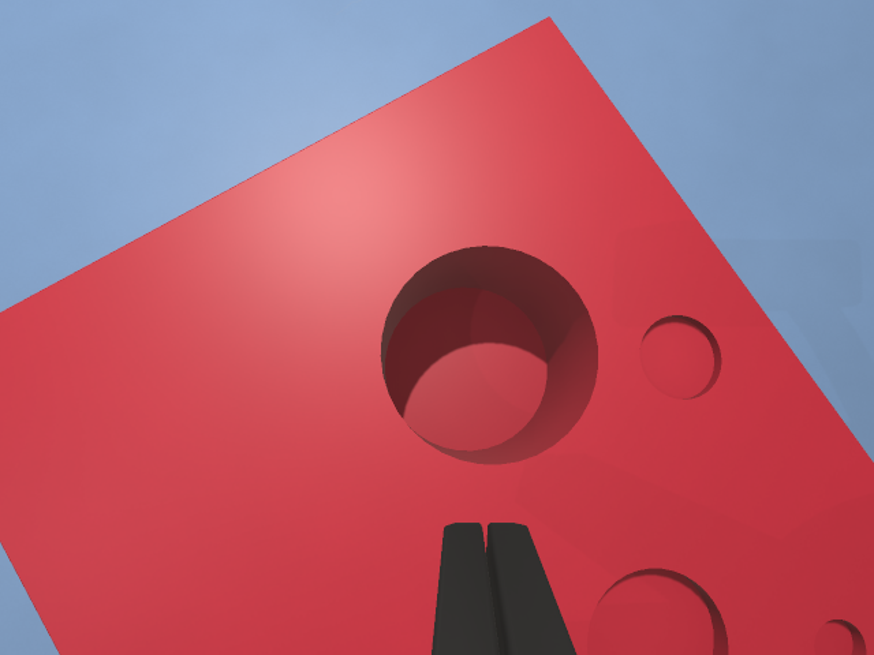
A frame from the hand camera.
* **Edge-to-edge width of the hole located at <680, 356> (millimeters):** 22
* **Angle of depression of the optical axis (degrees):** 80
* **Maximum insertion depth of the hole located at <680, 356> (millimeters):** 3
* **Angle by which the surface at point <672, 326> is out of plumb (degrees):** 90
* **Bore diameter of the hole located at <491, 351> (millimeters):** 55
